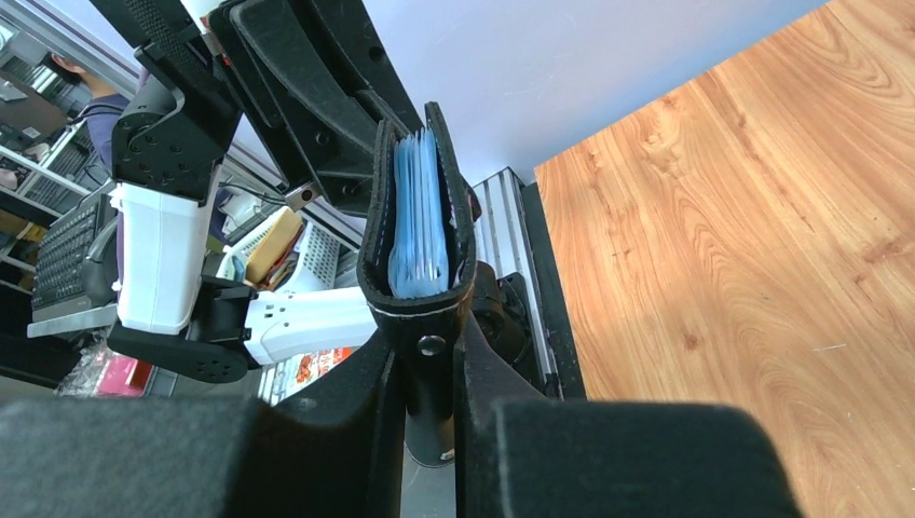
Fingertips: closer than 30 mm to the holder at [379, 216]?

No

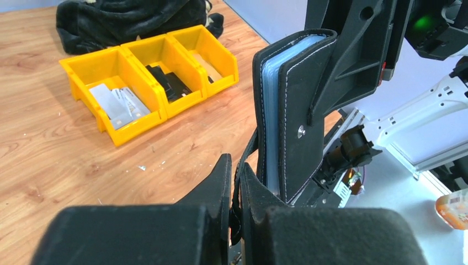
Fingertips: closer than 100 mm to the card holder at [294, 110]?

Yes

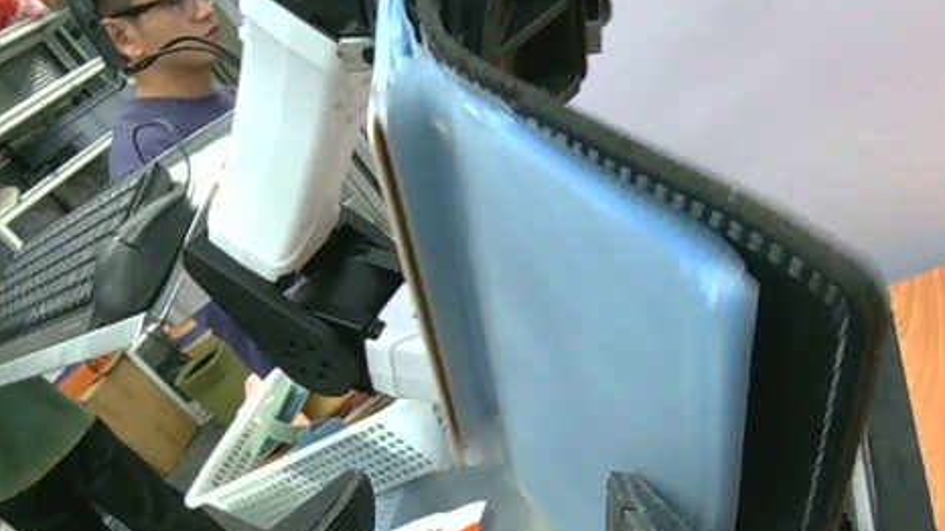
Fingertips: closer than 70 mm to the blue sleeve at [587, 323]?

Yes

